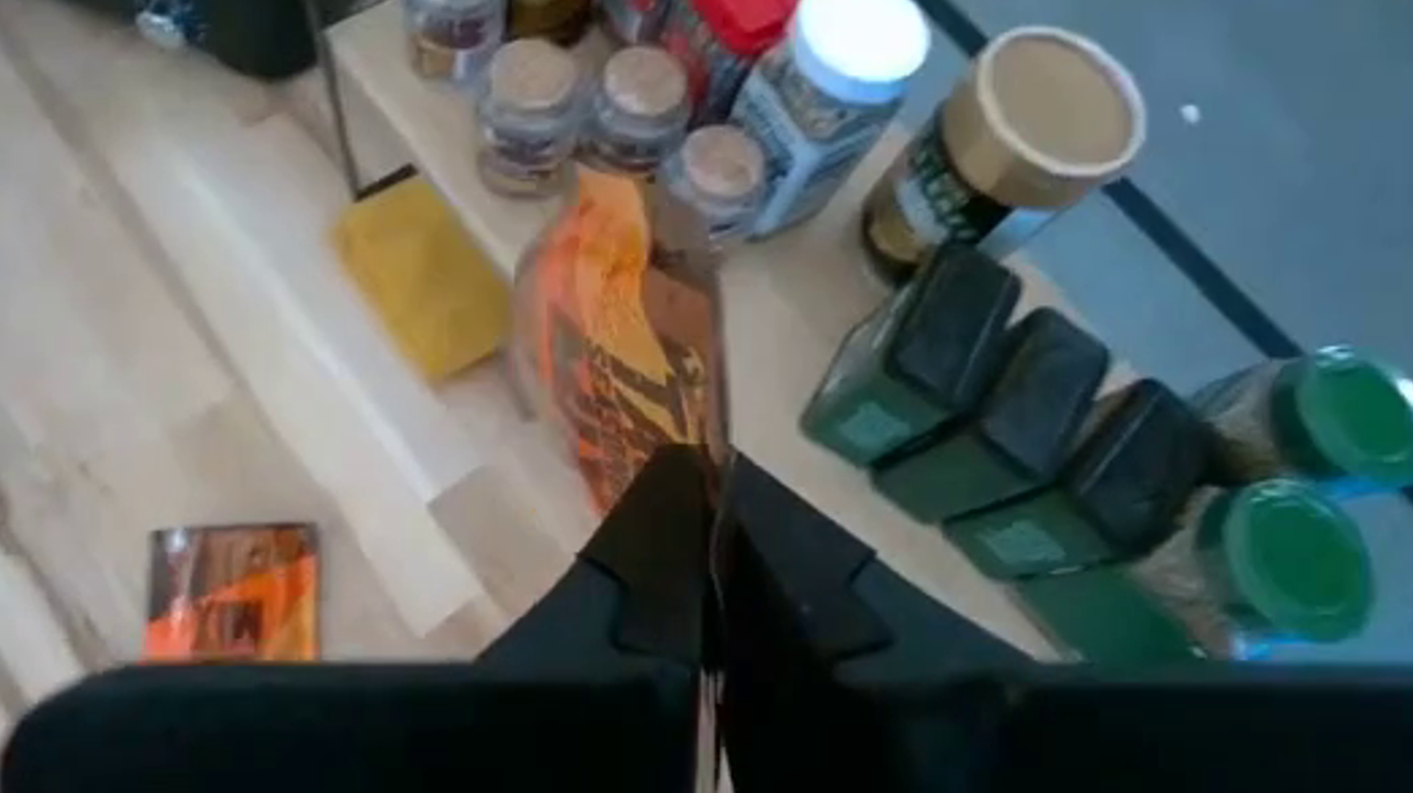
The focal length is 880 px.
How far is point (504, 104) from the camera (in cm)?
31.2
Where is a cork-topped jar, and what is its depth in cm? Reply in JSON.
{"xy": [529, 93], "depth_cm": 31.2}
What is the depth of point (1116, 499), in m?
0.264
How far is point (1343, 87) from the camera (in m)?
1.789
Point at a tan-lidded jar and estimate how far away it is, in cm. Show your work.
Location: (1035, 133)
Opposite edges: (934, 116), (1055, 212)
Span in pixels = sqrt((1055 - 934)^2 + (212 - 116)^2) = 154 px
Actual span: about 5.0 cm
Distance from the camera = focal length * actual span / span in pixels = 880 * 5.0 / 154 = 28.6 cm
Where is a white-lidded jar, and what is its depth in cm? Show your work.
Location: (824, 87)
Opposite edges: (755, 65), (873, 142)
Span in pixels = sqrt((873 - 755)^2 + (142 - 65)^2) = 141 px
Actual span: about 5.0 cm
Distance from the camera = focal length * actual span / span in pixels = 880 * 5.0 / 141 = 31.2 cm
